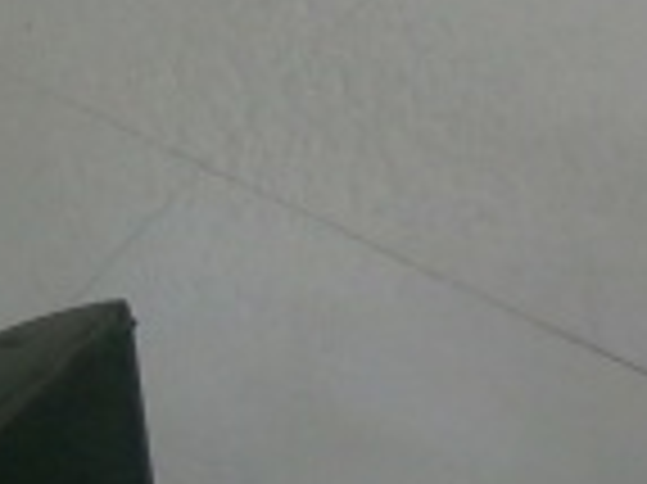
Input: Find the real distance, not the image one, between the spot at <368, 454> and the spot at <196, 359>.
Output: 3.7 cm.
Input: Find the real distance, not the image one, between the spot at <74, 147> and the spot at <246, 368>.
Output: 6.9 cm.
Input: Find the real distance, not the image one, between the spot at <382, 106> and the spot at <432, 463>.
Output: 7.8 cm.
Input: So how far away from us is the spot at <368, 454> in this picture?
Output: 15.6 cm.
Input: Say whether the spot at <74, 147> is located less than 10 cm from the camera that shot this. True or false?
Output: False.
